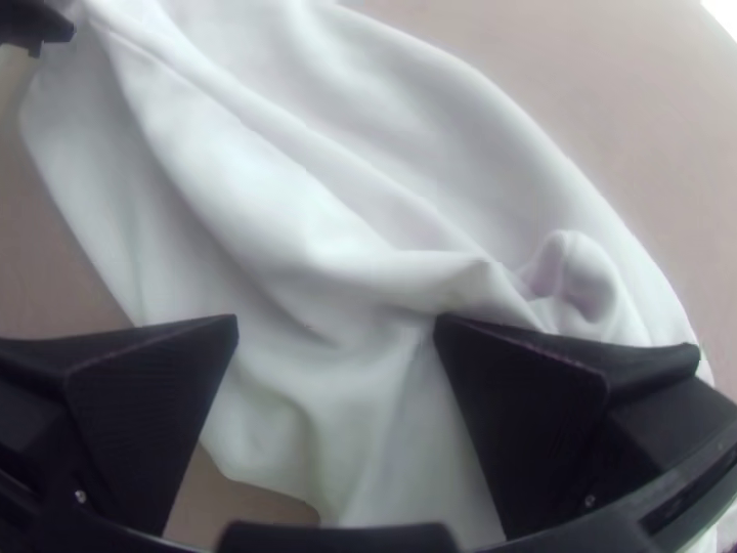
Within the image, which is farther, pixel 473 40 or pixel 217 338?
pixel 473 40

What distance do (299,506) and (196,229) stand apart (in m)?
0.129

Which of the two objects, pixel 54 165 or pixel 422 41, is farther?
pixel 54 165

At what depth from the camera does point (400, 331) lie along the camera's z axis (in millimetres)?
116

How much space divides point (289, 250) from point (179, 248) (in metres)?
0.057

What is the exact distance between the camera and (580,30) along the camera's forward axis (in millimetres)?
111

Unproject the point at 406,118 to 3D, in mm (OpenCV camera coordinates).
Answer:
(15, -57, 118)

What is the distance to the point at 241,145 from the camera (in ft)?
0.396

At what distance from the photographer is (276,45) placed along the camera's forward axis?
0.123 metres

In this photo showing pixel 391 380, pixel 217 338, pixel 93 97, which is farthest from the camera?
pixel 93 97

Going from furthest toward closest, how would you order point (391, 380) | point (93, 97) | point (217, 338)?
point (93, 97) → point (391, 380) → point (217, 338)

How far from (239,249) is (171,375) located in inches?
2.39

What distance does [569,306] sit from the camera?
4.05 inches

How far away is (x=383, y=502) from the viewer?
0.118 m

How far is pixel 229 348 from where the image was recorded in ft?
0.350

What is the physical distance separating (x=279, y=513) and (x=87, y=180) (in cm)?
19.9

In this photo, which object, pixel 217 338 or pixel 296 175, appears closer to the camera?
pixel 217 338

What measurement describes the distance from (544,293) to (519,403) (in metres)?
0.050

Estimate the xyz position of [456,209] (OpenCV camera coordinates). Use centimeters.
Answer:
(3.0, -2.3, 11.7)

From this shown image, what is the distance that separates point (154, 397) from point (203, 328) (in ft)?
0.089

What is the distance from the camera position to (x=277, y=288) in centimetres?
12.2

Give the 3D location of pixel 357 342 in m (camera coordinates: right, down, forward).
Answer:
(-0.003, 0.023, 0.120)

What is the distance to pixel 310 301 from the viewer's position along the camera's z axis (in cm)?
11.9
